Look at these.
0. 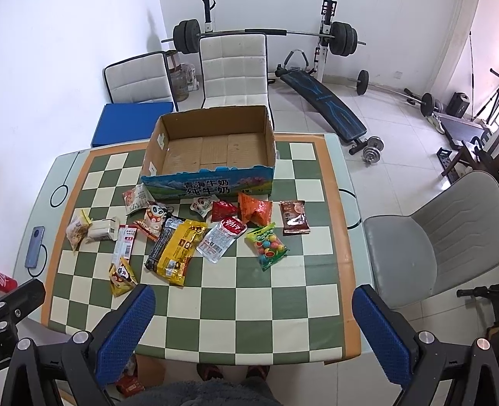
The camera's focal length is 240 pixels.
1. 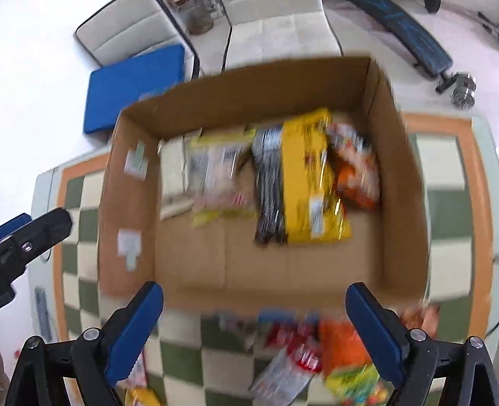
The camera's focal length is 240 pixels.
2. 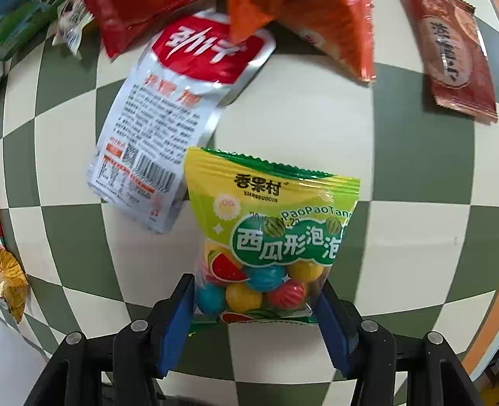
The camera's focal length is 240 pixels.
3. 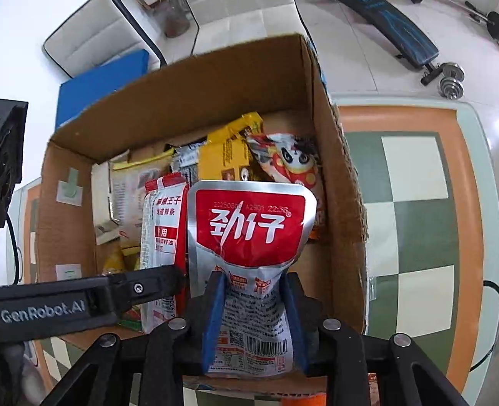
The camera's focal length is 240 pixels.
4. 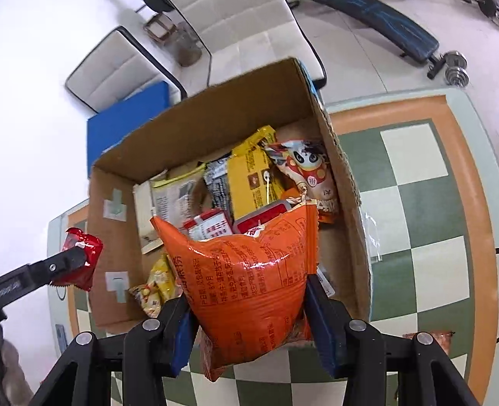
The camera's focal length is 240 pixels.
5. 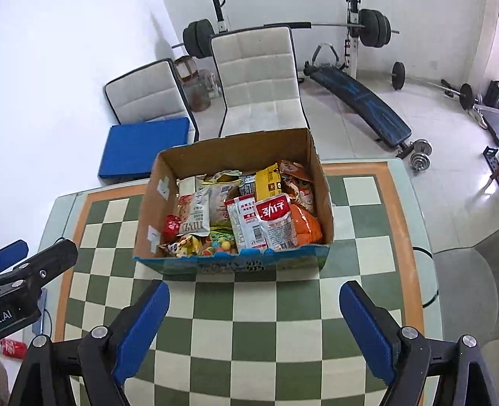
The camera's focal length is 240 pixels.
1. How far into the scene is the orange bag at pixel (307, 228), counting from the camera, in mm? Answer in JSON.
{"value_mm": 375}
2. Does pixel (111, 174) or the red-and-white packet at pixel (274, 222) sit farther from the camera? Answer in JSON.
{"value": "pixel (111, 174)"}
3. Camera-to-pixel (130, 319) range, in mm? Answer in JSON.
{"value_mm": 77}
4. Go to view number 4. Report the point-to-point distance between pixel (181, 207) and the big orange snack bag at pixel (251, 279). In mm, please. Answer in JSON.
{"value_mm": 223}
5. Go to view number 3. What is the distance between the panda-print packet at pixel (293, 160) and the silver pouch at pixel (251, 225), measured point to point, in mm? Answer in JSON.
{"value_mm": 116}
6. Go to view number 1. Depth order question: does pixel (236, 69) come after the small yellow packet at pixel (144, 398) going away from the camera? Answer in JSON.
{"value": false}
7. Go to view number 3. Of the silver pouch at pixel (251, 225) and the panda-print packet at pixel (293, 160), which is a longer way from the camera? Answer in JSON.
{"value": "panda-print packet"}
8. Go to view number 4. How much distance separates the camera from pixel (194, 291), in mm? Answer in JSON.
{"value_mm": 82}
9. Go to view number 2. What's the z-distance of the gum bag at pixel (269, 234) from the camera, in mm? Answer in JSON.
{"value_mm": 81}
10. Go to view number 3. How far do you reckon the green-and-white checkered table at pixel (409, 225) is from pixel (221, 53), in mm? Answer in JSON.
{"value_mm": 241}
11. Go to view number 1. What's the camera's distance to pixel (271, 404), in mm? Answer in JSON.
{"value_mm": 249}
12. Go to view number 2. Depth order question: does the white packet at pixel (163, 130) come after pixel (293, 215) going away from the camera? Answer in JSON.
{"value": true}
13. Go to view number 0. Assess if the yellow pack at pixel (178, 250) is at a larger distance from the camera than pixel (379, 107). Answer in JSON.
{"value": false}
